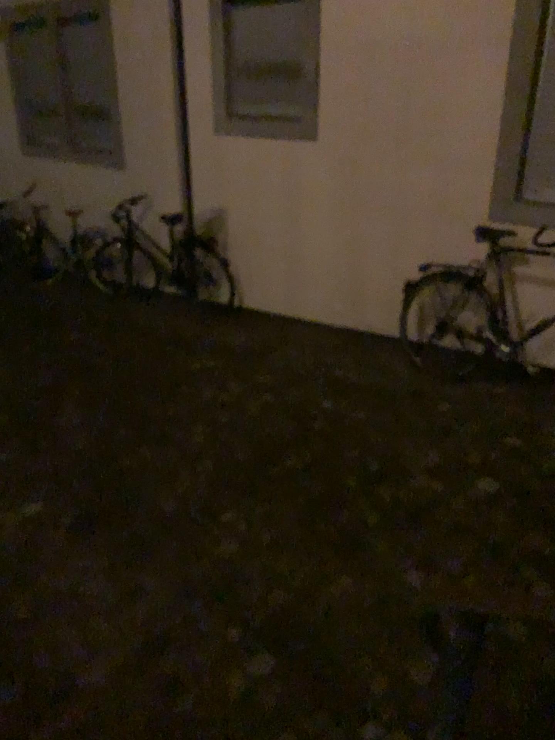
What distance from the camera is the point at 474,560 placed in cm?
247

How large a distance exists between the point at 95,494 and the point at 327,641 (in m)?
1.47

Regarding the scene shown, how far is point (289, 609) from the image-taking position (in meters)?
2.29

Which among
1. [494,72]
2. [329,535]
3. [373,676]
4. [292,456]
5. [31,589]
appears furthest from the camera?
[494,72]

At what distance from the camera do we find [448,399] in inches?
152

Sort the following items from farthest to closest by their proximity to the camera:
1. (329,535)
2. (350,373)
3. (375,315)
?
(375,315) > (350,373) > (329,535)

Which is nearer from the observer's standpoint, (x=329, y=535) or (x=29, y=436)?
(x=329, y=535)

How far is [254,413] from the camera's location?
3.88 metres

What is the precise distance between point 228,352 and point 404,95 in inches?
88.4

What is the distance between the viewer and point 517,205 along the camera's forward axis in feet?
12.6

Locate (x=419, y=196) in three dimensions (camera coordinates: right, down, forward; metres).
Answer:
(0.97, -1.12, 4.22)

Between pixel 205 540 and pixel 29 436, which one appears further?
pixel 29 436

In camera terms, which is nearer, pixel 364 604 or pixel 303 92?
pixel 364 604

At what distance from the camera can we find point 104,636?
2.22m

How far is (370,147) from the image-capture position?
4359mm

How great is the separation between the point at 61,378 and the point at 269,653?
295 centimetres

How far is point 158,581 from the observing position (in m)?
2.47

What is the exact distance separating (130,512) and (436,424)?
1770 millimetres

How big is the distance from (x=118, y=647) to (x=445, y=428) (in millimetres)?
2137

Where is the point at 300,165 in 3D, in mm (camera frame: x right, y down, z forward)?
(188, -1528, 4816)

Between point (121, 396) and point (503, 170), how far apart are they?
285 cm

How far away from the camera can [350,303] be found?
4938mm

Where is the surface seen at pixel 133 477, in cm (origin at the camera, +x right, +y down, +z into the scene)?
(-75, 60, 323)
